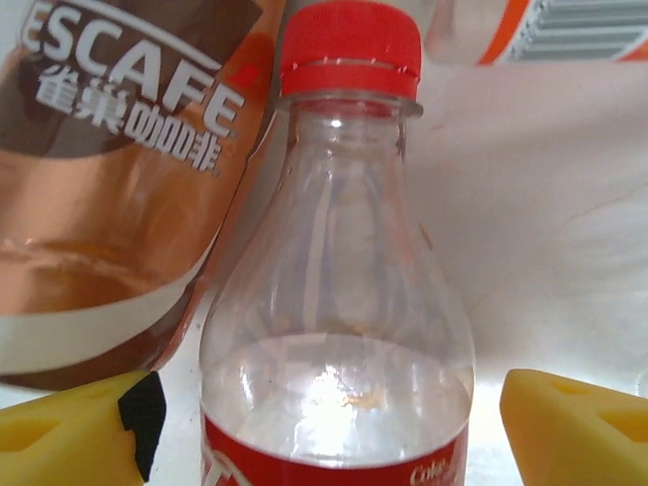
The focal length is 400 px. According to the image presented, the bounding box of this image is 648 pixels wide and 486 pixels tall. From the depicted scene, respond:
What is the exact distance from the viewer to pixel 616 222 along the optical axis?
10.6 centimetres

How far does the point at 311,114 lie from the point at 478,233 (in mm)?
61

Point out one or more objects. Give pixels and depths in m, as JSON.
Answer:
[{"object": "brown coffee bottle", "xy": [123, 181], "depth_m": 0.075}]

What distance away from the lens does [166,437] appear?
5.56 inches

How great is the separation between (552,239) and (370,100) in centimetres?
6.8

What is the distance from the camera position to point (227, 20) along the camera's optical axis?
7.8 centimetres

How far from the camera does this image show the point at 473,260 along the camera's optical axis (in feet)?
0.375

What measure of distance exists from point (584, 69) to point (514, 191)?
1.42 inches

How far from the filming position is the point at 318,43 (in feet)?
0.253

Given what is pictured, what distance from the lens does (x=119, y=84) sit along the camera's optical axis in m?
0.071

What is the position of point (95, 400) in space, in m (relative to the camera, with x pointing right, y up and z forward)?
(-0.044, -0.030, 0.076)

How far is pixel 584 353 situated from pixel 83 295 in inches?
4.96

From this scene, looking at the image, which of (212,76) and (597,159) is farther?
(597,159)

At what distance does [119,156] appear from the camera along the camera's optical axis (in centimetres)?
7.4

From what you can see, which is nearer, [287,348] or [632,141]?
[287,348]

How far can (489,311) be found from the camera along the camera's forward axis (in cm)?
11.4

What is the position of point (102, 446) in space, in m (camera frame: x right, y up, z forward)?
(-0.040, -0.037, 0.072)
